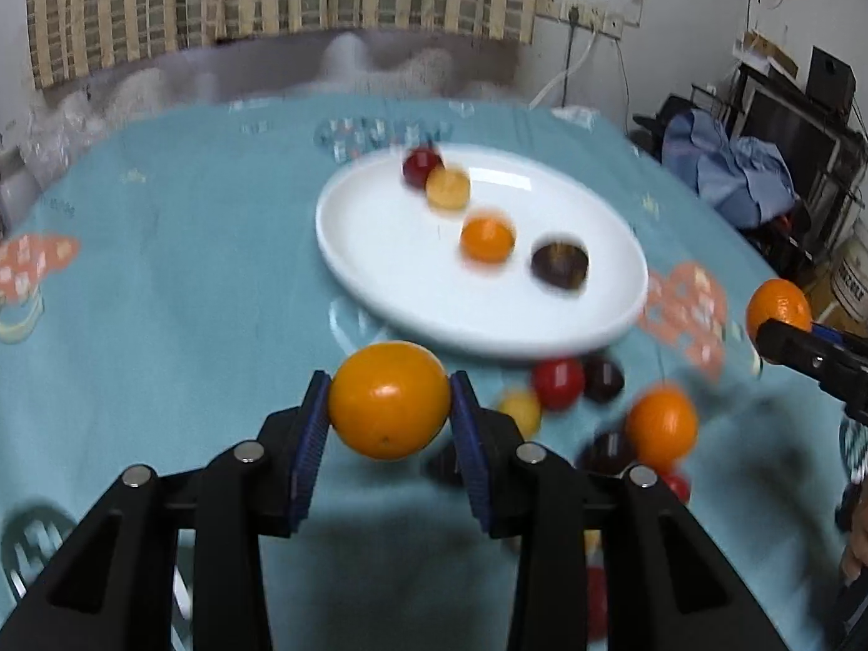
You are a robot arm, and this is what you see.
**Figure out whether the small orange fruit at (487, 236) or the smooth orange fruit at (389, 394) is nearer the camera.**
smooth orange fruit

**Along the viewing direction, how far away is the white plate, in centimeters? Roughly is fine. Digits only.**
28

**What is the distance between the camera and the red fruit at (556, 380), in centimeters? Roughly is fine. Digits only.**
18

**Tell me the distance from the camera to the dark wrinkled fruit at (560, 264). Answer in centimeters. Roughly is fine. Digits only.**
25

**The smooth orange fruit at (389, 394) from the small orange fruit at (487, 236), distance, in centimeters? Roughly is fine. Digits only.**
19

